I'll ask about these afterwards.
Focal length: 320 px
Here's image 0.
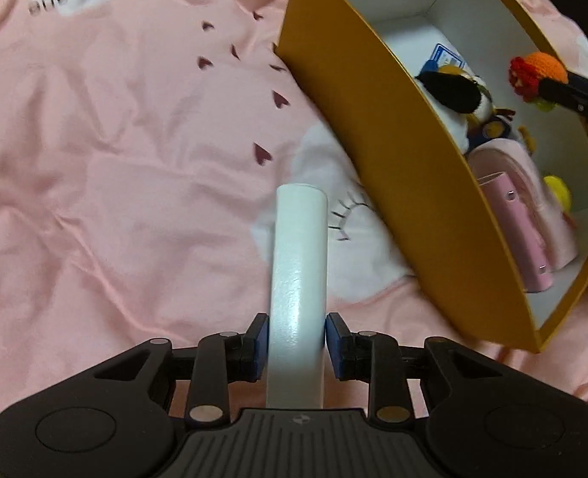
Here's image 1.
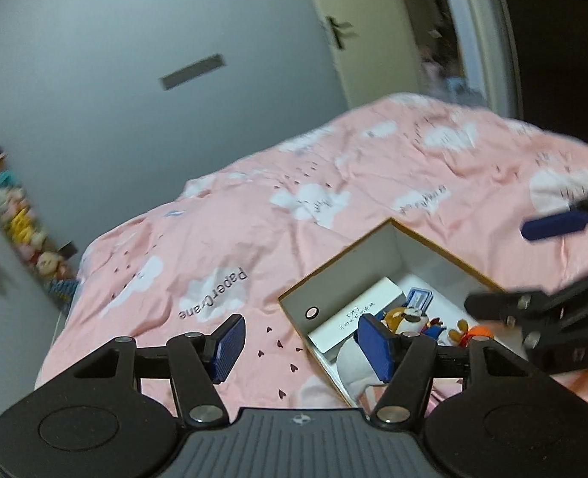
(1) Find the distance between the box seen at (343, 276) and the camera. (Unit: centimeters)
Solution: ~46.2 centimeters
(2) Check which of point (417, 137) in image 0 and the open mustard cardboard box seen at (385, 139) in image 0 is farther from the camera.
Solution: The open mustard cardboard box seen at (385, 139) in image 0
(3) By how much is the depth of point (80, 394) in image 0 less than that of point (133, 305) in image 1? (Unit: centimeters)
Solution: 54.7 centimeters
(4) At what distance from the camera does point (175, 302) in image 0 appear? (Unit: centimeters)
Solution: ~17.5 centimeters
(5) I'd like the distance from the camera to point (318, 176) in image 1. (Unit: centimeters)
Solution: ~82.2 centimeters
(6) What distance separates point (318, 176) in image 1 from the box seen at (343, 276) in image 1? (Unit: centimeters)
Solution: ~41.9 centimeters
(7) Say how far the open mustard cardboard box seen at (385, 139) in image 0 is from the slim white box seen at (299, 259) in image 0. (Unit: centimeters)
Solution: ~10.0 centimeters
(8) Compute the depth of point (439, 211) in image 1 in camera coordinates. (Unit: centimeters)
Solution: ~54.8 centimeters
